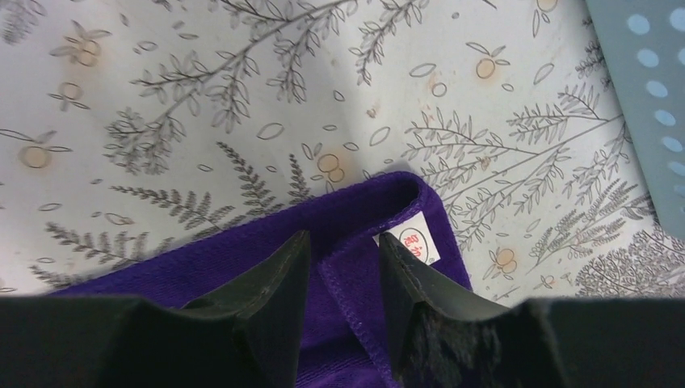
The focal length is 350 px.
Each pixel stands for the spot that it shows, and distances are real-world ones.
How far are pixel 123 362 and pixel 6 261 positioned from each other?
5.81 inches

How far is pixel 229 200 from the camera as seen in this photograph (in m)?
0.144

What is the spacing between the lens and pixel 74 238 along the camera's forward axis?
0.135 m

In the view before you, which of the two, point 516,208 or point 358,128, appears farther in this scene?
point 516,208

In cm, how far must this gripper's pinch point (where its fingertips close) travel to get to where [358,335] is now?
5.3

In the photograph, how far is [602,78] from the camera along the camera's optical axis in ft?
0.532

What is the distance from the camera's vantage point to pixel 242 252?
14.8cm

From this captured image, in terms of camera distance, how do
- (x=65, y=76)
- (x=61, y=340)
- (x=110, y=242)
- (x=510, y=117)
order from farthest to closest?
1. (x=510, y=117)
2. (x=110, y=242)
3. (x=65, y=76)
4. (x=61, y=340)

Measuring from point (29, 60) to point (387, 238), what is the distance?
13.6cm

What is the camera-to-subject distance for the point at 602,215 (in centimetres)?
19.0

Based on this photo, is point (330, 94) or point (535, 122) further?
point (535, 122)

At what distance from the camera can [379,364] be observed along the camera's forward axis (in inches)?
6.76

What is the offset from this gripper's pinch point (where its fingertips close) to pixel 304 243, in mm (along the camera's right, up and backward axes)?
(-15, 0, 17)

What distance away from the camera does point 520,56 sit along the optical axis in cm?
15.0

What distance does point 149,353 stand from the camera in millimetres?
37

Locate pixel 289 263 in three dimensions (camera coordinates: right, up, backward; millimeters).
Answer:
(-17, -20, -106)

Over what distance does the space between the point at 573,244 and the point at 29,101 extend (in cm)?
25.2

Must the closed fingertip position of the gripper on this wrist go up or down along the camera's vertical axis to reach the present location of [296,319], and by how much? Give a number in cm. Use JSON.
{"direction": "down", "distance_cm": 2.2}

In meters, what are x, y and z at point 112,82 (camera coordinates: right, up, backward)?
(-0.082, 0.040, -0.121)

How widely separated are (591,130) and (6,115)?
24.2 cm

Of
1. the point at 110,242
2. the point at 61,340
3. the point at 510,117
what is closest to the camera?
the point at 61,340

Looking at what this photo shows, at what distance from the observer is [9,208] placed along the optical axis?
12.7cm

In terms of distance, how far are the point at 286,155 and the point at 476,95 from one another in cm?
8.6

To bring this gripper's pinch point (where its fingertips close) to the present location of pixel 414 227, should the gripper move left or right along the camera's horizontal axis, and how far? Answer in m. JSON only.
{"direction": "right", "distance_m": 0.032}

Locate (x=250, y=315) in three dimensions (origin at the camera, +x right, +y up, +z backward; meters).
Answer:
(-0.017, -0.021, -0.064)

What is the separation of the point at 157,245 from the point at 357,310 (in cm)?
9.3

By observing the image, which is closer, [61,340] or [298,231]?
[61,340]
